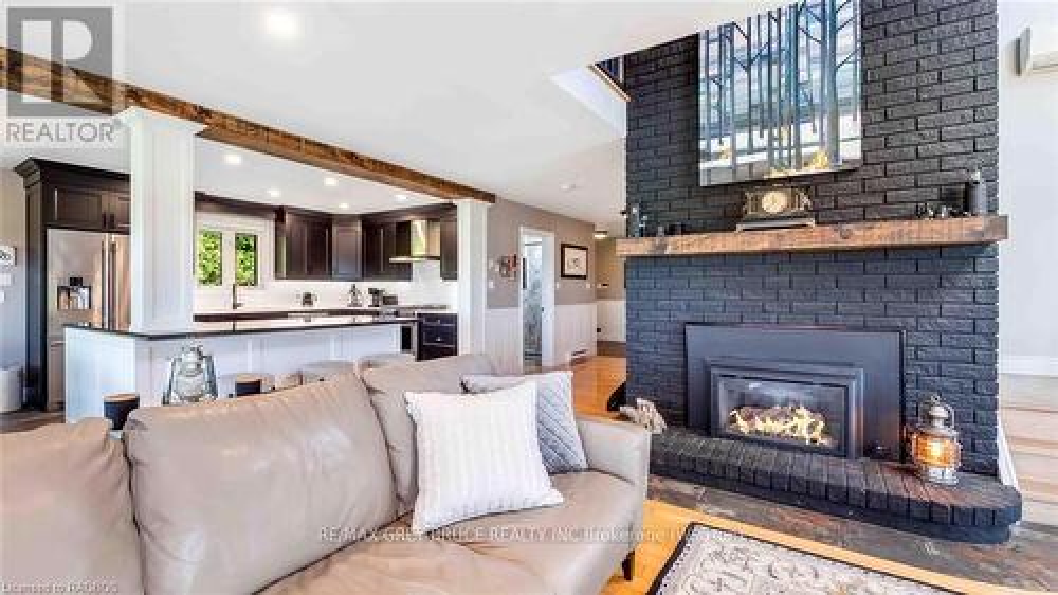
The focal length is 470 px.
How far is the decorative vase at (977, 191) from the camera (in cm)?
233.9
